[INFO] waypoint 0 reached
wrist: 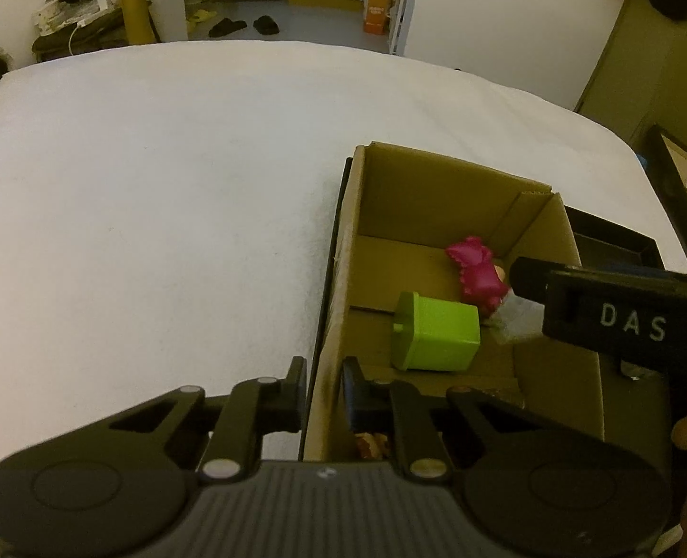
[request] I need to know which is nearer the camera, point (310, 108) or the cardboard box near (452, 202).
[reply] the cardboard box near (452, 202)
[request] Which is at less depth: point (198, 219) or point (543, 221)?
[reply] point (543, 221)
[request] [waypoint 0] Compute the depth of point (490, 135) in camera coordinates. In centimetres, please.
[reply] 43.4 cm
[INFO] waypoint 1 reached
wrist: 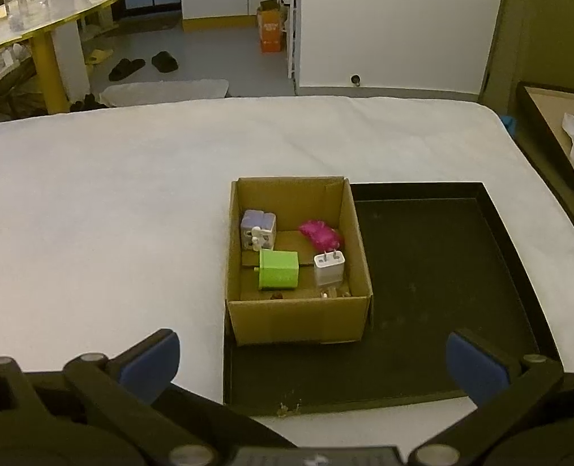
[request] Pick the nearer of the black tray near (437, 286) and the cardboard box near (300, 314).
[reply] the cardboard box
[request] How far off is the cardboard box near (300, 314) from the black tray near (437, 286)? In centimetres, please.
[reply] 22.5 cm
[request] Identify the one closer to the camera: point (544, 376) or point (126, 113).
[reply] point (544, 376)
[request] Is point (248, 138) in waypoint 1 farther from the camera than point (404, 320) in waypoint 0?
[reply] yes
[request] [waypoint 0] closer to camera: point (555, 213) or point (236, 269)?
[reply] point (555, 213)
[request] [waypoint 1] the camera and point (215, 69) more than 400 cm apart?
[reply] no
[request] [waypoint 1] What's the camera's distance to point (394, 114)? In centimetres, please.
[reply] 88.3 cm
